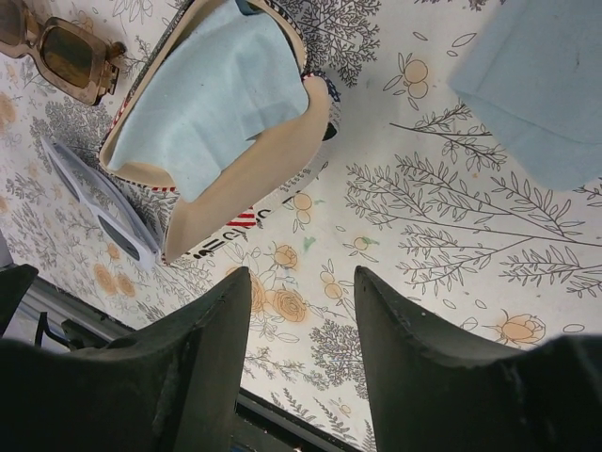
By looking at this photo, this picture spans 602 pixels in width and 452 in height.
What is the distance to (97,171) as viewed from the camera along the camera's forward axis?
0.331m

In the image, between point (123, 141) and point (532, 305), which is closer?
point (532, 305)

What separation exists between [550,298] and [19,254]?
639mm

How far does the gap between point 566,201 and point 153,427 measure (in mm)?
167

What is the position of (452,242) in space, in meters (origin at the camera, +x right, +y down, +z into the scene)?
(0.074, 0.006, 0.183)

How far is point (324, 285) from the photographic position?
23.8 cm

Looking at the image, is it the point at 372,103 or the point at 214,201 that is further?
the point at 214,201

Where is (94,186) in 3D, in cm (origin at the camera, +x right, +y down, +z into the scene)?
(-18.8, -3.8, 32.7)

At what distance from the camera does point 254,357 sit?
0.310 metres

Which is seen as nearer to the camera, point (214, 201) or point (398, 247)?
point (398, 247)

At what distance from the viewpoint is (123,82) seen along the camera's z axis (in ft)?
0.875

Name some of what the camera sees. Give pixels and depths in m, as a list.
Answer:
- pale blue cloth (536, 85): 0.141 m

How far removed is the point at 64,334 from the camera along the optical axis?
0.521 metres

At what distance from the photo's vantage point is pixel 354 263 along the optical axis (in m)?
0.220

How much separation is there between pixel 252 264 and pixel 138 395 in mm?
217

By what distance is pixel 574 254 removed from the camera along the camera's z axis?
15.6 centimetres

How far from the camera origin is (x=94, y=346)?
1.577 ft

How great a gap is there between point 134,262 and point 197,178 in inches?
6.42
